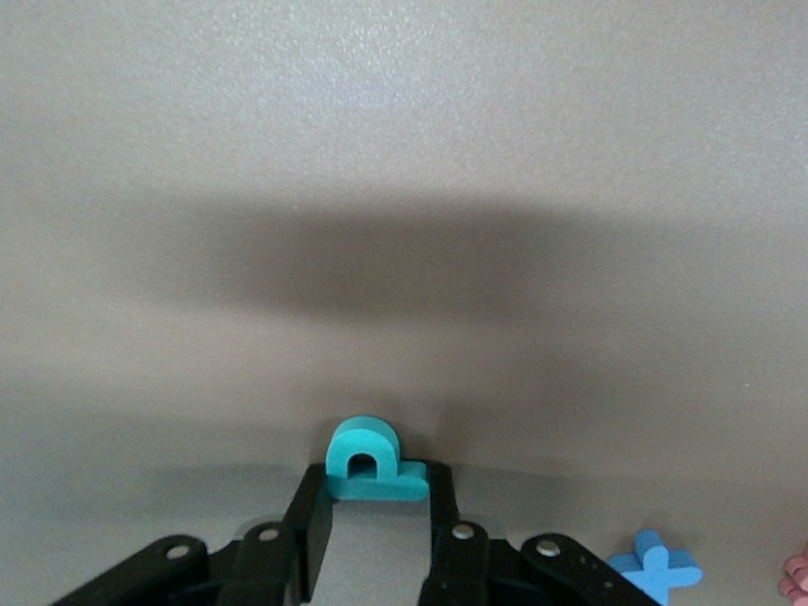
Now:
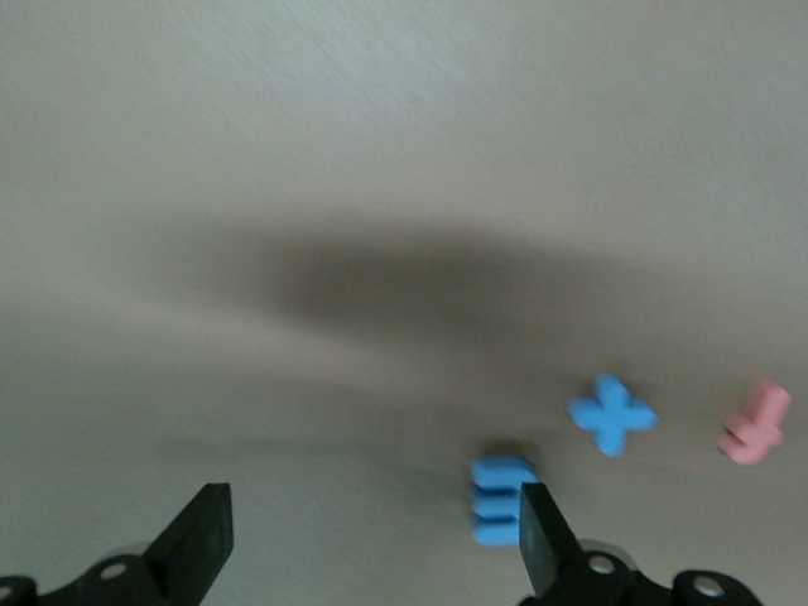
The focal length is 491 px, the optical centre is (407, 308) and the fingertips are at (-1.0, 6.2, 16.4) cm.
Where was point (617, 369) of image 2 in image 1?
[657, 524]
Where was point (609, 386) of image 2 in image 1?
[649, 548]
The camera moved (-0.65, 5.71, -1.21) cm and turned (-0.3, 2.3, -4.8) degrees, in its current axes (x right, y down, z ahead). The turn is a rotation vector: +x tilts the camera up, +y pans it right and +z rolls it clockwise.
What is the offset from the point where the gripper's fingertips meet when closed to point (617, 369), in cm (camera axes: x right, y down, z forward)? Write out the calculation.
Same point in image 1: (657, 524)
Lens distortion: small
With the camera's turn undone = (657, 524) rotated by (0.3, -2.3, 4.8) degrees = (614, 536)
Disparity in y = 536 - 369 = 167 px
Pixels from centre = 536 - 308 = 228 px
Depth = (focal length * move down - pixels from centre * move ahead) / disparity = (491 * 5.71 - 228 * (-1.21)) / 167 = (2803.61 - (-275.88)) / 167 = 3079.49 / 167 = 18.4 cm
Right of the camera = (x - centre x) * depth / focal length = (617 - 407) * 18.4 / 491 = 7.9 cm
Down from the camera = (y - centre y) * depth / focal length = (369 - 308) * 18.4 / 491 = 2.3 cm
Offset = (right, down, depth) - fingertips = (7.9, 2.3, 18.4) - (-1.0, 6.2, 16.4) = (8.9, -3.9, 2.0) cm
Is that point where the fingertips would close? no
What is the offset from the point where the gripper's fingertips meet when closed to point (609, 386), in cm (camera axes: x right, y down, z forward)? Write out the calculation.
Same point in image 1: (649, 548)
Lens distortion: small
With the camera's turn undone = (649, 548) rotated by (0.3, -2.3, 4.8) degrees = (604, 559)
Disparity in y = 559 - 386 = 173 px
Pixels from centre = 559 - 308 = 251 px
Depth = (focal length * move down - pixels from centre * move ahead) / disparity = (491 * 5.71 - 251 * (-1.21)) / 173 = (2803.61 - (-303.71)) / 173 = 3107.32 / 173 = 18.0 cm
Right of the camera = (x - centre x) * depth / focal length = (609 - 407) * 18.0 / 491 = 7.4 cm
Down from the camera = (y - centre y) * depth / focal length = (386 - 308) * 18.0 / 491 = 2.9 cm
Offset = (right, down, depth) - fingertips = (7.4, 2.9, 18.0) - (-1.0, 6.2, 16.4) = (8.4, -3.3, 1.6) cm
Is that point where the fingertips would close? no
